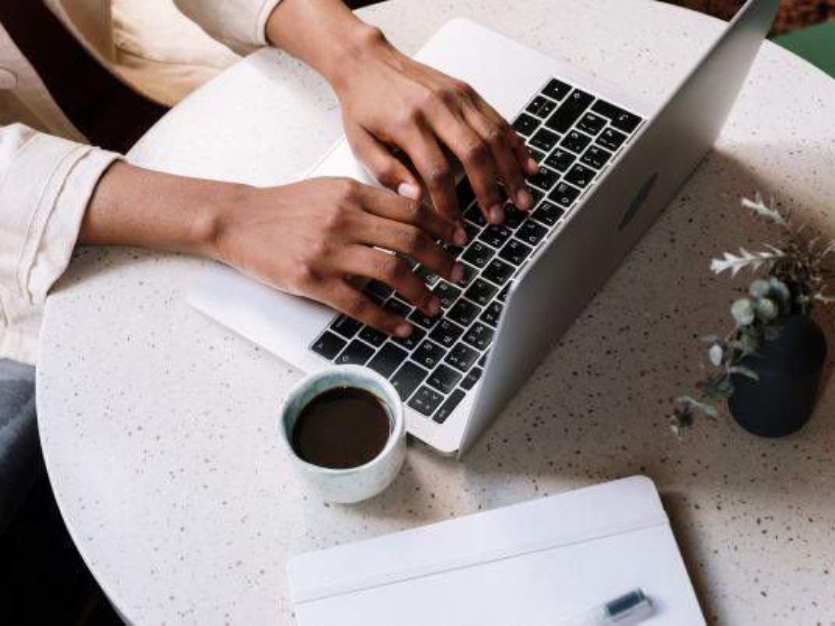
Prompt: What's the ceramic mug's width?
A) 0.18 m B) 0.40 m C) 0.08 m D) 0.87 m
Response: C

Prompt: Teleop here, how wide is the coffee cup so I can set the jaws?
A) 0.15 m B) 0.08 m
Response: B

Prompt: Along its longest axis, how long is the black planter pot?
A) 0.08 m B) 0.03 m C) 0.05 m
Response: A

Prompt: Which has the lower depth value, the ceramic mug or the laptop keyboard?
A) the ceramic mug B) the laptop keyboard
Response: A

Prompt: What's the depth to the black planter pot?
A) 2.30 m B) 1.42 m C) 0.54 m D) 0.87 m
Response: D

